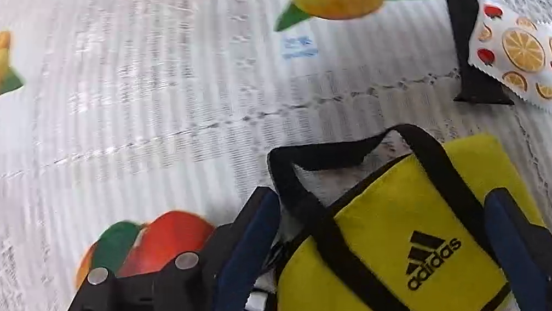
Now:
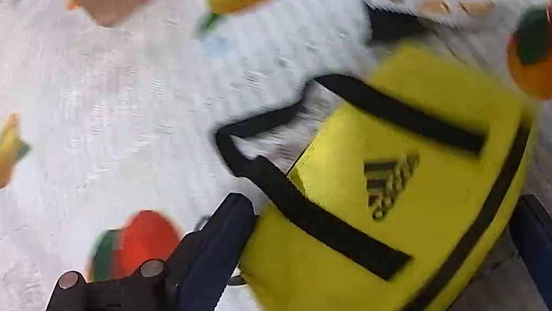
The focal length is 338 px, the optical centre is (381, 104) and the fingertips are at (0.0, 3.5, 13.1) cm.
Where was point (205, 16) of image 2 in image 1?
[283, 5]
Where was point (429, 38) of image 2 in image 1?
[505, 108]
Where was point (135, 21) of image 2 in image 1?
out of view
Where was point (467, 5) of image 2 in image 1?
[541, 86]
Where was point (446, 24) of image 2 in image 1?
[520, 97]
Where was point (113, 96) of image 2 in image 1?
[146, 59]
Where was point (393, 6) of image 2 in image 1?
[485, 68]
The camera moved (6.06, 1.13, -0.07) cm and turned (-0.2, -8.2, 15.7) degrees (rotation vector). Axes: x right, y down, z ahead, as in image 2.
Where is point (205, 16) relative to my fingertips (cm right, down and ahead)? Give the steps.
In image 1: (283, 5)
Lens distortion: too large to triangulate
Depth ≈ 16.6 cm
Right of the camera ≈ -9.8 cm
Down from the camera ≈ -5.0 cm
Offset = (right, down, depth) - fingertips = (-9.8, -5.0, 16.6) - (0.0, 3.5, 13.1) = (-9.8, -8.5, 3.5) cm
Would the fingertips close on that exact spot? no
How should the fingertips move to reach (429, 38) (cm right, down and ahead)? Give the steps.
In image 1: (505, 108)
Lens distortion: small
Corrected for the turn = (505, 108) rotated by (0.2, 8.2, -15.7) degrees = (559, 64)
Disparity in x = 559 - 429 = 130 px
Pixels from centre = 559 - 381 = 178 px
Depth = (focal length * move right - pixels from centre * move ahead) / disparity = (338 * 6.06 - 178 * (-0.07)) / 130 = (2048.28 - (-12.46)) / 130 = 2060.74 / 130 = 15.9 cm
Right of the camera = (x - centre x) * depth / focal length = (429 - 381) * 15.9 / 338 = 2.3 cm
Down from the camera = (y - centre y) * depth / focal length = (38 - 104) * 15.9 / 338 = -3.1 cm
Offset = (right, down, depth) - fingertips = (2.3, -3.1, 15.9) - (0.0, 3.5, 13.1) = (2.3, -6.6, 2.8) cm
Would the fingertips close on that exact spot? no
